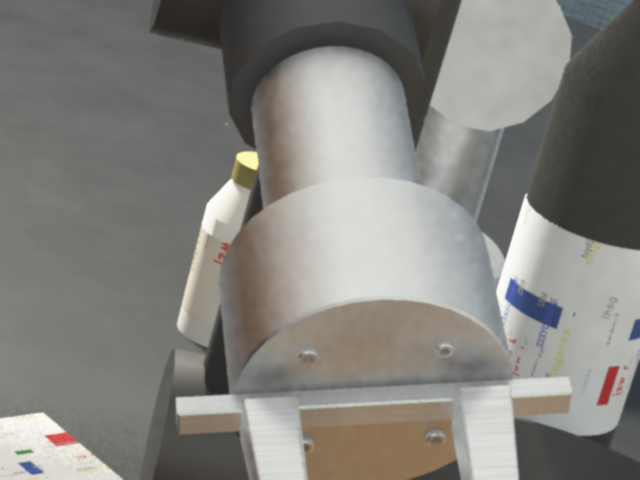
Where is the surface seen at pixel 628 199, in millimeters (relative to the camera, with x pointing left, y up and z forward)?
(-166, 22, 1368)

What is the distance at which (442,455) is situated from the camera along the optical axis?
0.656 m

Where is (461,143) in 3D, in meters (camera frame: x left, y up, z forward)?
(-0.090, 0.061, 1.607)

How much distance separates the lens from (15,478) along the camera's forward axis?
1.232 metres

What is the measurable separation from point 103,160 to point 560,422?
0.467 m

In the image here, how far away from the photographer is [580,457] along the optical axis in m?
1.404

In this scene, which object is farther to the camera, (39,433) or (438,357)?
(39,433)

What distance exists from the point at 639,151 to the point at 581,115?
37mm

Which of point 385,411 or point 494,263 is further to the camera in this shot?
point 494,263

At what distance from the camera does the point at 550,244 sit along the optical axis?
1.389 m

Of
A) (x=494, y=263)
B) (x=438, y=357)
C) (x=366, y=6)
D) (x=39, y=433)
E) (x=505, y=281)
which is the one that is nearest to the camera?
(x=438, y=357)

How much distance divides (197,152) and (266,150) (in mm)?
1131

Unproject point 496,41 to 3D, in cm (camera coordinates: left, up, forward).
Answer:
(-10.9, 12.2, 156.5)

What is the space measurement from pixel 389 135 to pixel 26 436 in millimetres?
631

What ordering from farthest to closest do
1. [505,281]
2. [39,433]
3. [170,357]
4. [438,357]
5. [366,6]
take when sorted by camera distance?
[505,281] → [39,433] → [170,357] → [366,6] → [438,357]

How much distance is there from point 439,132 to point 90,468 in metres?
0.431

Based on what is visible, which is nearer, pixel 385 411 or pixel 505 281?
pixel 385 411

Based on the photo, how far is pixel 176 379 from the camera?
1.000 m

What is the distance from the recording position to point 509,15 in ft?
5.118

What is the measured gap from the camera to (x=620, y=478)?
1395mm

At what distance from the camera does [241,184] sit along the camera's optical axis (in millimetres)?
1481

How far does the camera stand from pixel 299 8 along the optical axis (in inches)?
27.66

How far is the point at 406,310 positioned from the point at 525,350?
2.624 ft
